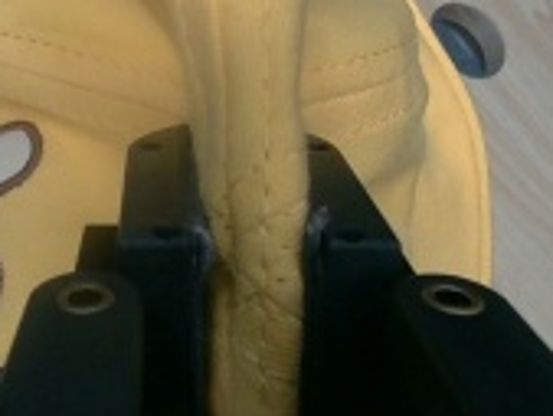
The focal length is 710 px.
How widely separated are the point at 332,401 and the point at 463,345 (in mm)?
22

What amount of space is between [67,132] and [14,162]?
0.51 inches

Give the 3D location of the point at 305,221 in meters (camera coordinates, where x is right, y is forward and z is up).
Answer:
(0.003, 0.086, -0.001)

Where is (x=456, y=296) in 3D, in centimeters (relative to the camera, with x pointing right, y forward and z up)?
(1.8, 7.8, -0.9)

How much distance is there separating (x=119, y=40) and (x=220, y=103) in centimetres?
3.9

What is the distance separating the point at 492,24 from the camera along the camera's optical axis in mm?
444

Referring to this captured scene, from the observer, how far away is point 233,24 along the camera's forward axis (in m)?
0.08

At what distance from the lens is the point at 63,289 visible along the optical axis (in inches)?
2.83

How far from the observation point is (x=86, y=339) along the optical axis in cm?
6.5

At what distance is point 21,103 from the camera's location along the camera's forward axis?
13.1 cm

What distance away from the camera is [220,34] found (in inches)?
3.32

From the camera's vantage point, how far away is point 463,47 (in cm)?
43.7

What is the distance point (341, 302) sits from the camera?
0.269 feet

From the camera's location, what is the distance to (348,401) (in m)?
0.09

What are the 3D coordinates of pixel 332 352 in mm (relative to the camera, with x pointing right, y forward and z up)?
(6, 84, -16)

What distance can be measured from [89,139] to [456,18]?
0.36 m

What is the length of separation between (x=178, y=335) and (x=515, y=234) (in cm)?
34.6
